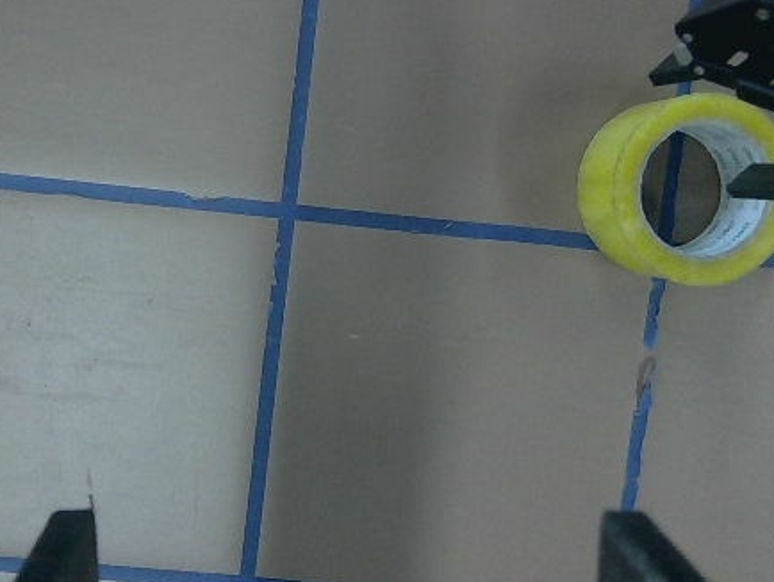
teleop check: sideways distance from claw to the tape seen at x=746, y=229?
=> 26.4 centimeters right
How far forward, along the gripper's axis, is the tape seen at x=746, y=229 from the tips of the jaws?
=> 33.8 centimeters
